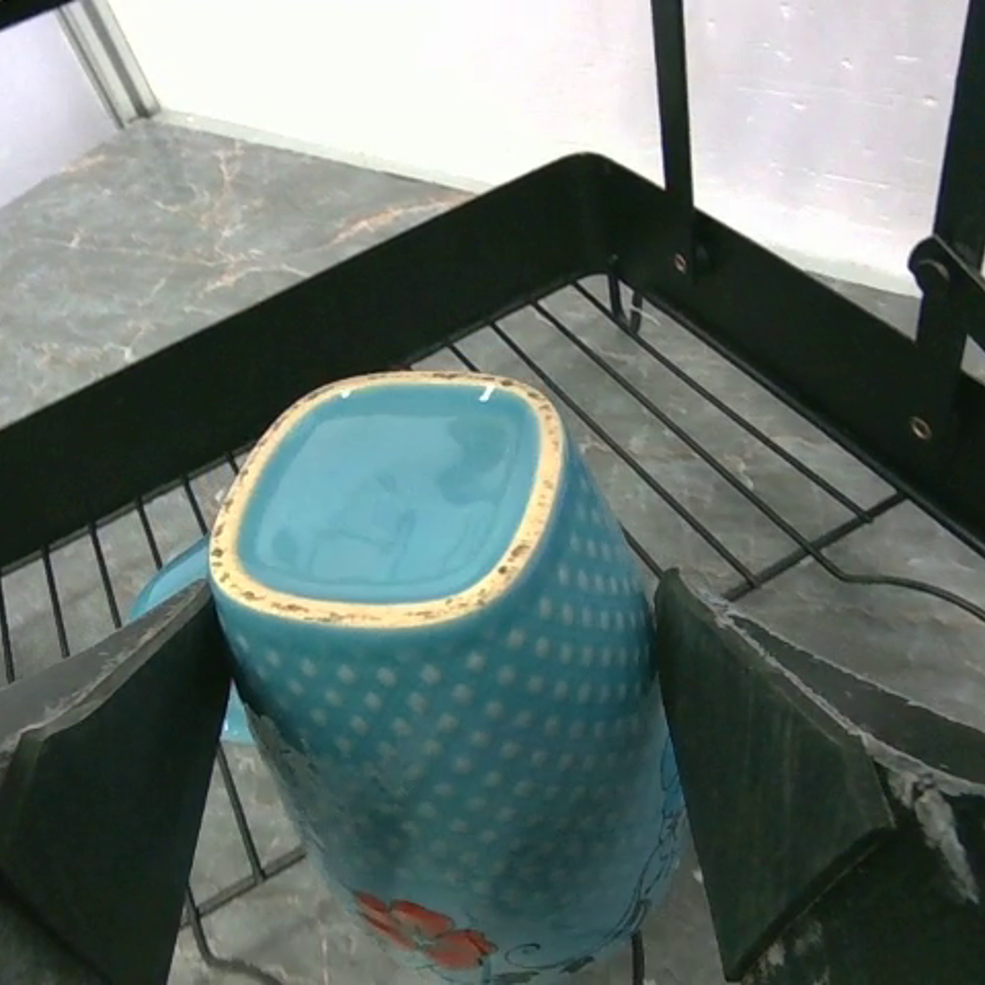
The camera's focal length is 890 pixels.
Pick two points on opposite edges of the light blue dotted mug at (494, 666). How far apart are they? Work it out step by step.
True size ≈ 5.9 cm
Opposite edges: (258, 739), (648, 620)
Apparent size = sqrt((648 - 258)^2 + (739 - 620)^2) = 408 px
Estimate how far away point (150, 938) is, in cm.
10.8
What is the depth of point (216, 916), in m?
0.224
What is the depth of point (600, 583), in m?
0.122
